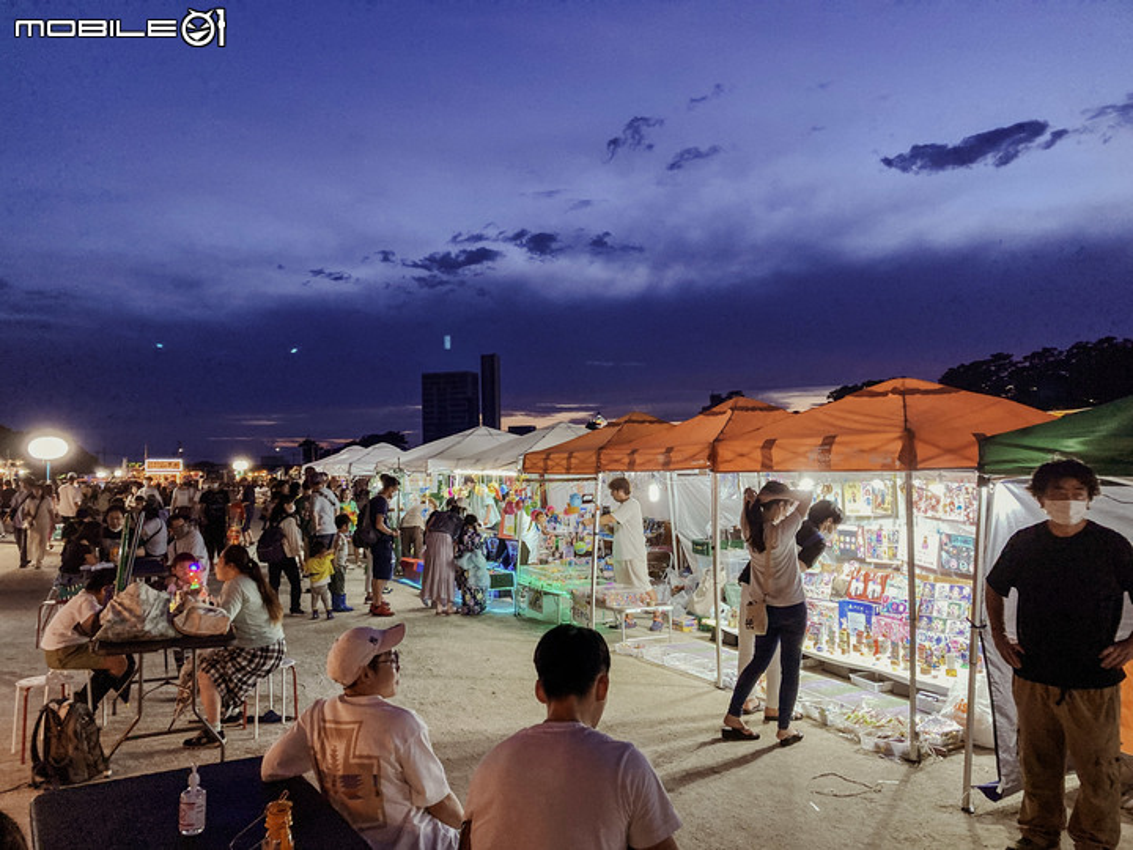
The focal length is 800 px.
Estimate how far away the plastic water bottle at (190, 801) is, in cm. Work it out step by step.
Endpoints: (194, 766), (191, 837)
True span ~ 20.8 cm
Apparent span = sqrt((194 - 191)**2 + (837 - 766)**2) = 71 px
Depth = focal length * true span / apparent span = 800 * 20.8 / 71 = 234.4 cm
